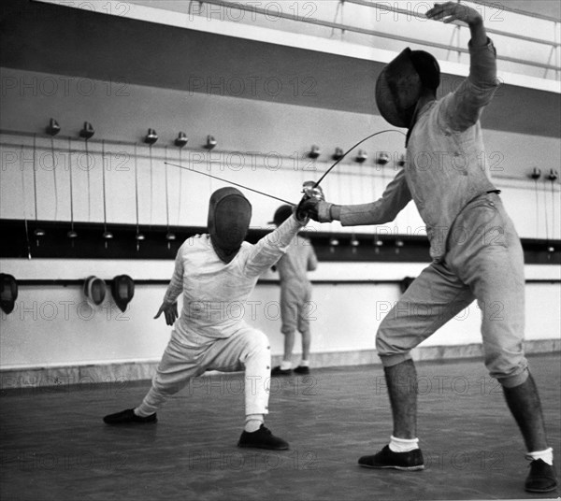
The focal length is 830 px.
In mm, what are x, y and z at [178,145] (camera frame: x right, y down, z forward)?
(-926, -952, 7488)

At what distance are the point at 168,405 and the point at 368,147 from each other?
14.8 feet

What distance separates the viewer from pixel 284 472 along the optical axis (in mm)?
3150

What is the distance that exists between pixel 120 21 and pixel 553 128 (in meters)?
6.12

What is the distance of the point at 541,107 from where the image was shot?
9500mm

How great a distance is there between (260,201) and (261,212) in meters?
0.11

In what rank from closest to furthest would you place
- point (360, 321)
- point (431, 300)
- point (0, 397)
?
point (431, 300)
point (0, 397)
point (360, 321)

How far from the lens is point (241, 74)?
7516mm

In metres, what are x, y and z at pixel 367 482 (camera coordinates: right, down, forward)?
(0.31, 0.83, 2.96)

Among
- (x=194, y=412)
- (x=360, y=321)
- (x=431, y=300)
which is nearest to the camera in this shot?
(x=431, y=300)

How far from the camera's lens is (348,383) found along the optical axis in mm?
6648

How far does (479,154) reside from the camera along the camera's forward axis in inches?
124

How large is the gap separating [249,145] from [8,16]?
2702 mm

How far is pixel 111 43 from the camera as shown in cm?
663

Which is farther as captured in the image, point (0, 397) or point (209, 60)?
point (209, 60)

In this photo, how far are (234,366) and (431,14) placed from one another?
6.55 feet

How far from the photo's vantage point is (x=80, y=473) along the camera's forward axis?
316 cm

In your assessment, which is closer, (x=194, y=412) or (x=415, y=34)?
(x=194, y=412)

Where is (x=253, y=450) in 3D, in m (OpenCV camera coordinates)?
(-0.12, 0.88, 3.66)

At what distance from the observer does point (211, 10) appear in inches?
290

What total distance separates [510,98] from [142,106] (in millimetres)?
4106

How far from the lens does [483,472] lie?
3107mm

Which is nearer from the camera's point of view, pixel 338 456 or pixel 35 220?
pixel 338 456
